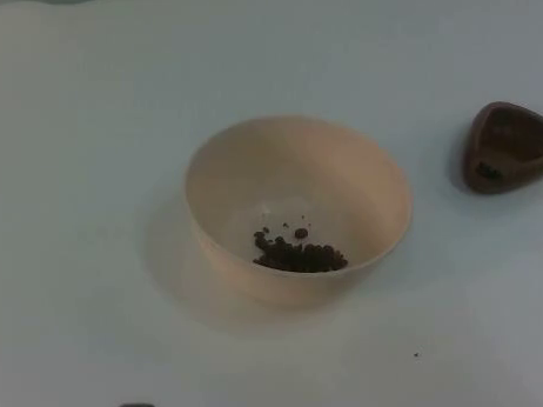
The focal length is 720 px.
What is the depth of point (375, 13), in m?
0.727
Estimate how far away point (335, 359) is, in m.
0.463
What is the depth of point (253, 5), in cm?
73.9
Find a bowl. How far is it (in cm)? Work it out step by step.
Pixel: (282, 175)
Edges: (210, 258), (379, 145)
Size in pixels = sqrt((379 - 210)^2 + (258 - 145)^2) = 203 px
Real size: about 14.1 cm
Distance = focal length * real size / size in pixels = 720 * 14.1 / 203 = 50.0 cm
